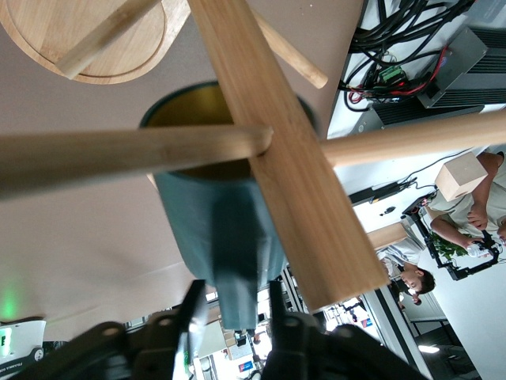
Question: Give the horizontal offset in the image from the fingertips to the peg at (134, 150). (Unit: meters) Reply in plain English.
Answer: The left/right displacement of the peg at (134, 150) relative to the tool tip is 0.015 m left.

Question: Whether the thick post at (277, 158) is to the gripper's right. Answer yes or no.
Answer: Yes

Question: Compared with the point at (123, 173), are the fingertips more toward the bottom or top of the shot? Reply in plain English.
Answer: The fingertips are closer to the bottom edge than the point at (123, 173).

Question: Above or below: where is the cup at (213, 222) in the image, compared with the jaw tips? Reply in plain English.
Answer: In the image, the cup at (213, 222) is above the jaw tips.

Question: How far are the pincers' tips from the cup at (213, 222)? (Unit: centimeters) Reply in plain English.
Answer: Right now, the cup at (213, 222) is 7.4 cm from the gripper tips.

